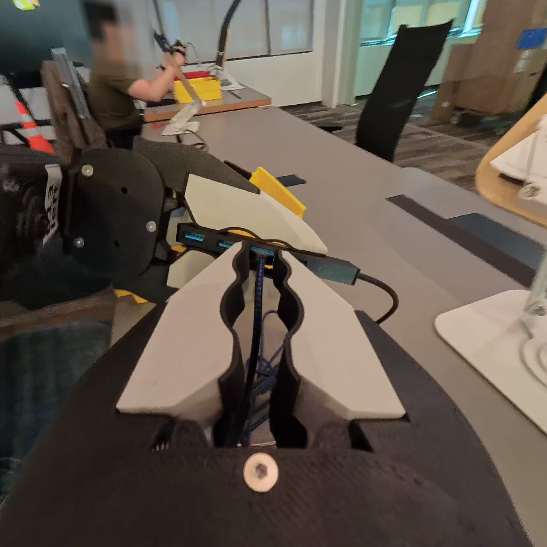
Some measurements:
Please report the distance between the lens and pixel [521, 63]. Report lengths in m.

Depth: 2.791m.

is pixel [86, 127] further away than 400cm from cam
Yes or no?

no

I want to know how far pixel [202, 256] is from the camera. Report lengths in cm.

The depth is 16.5cm.

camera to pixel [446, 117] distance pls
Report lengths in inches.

Pixel [446, 117] sits about 145.8in away.

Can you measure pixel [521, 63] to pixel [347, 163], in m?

Just about 3.254m.

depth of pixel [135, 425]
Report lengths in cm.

I'd say 5.8cm.

